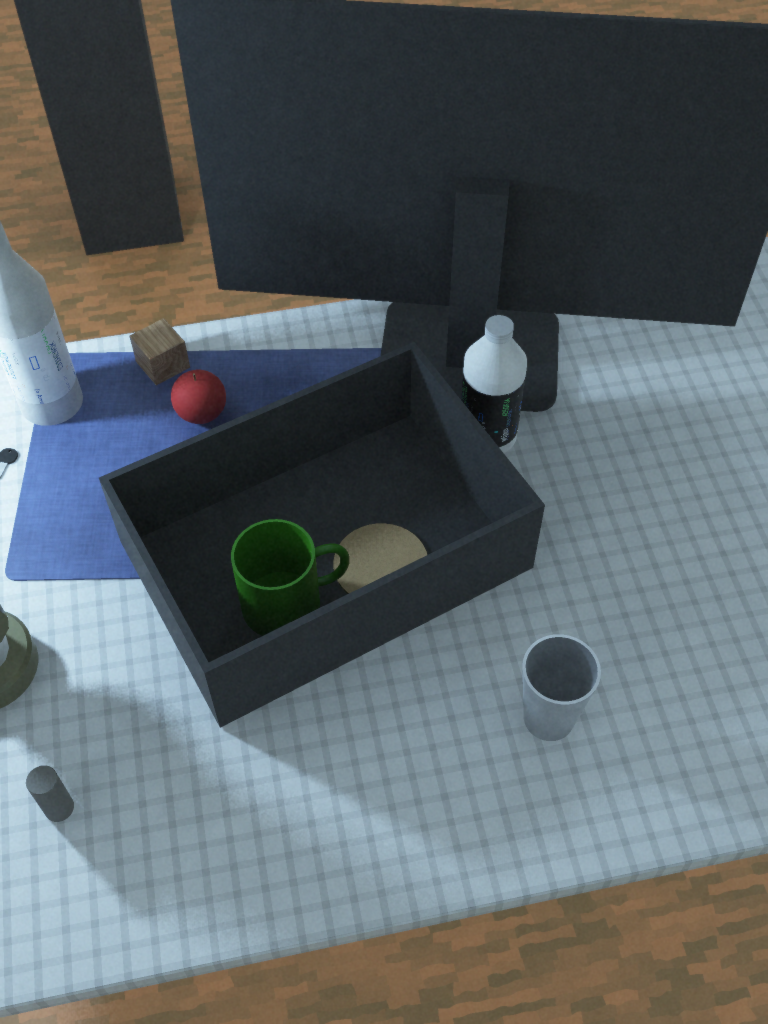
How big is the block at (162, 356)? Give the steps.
Actual size ≈ 6.7 cm
Endpoints: (147, 326), (172, 376)
Size in the image = √((172 - 147)² + (376 - 326)²) = 56 px
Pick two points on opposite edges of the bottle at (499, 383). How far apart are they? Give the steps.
Actual size ≈ 6.6 cm
Endpoints: (463, 379), (523, 386)
Size in the image = √((523 - 463)² + (386 - 379)²) = 60 px
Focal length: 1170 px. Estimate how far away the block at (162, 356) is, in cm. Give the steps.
Distance from the camera = focal length × actual size / size in the image = 1170 × 6.7 / 56 = 140.0 cm
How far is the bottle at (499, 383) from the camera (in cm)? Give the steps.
Distance from the camera = focal length × actual size / size in the image = 1170 × 6.6 / 60 = 128.7 cm
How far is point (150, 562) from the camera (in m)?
1.147
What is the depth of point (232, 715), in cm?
117.0
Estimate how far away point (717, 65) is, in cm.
109.6
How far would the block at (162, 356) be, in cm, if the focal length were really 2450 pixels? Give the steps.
Distance from the camera = focal length × actual size / size in the image = 2450 × 6.7 / 56 = 293.1 cm
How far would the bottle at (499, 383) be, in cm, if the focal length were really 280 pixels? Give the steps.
Distance from the camera = focal length × actual size / size in the image = 280 × 6.6 / 60 = 30.8 cm
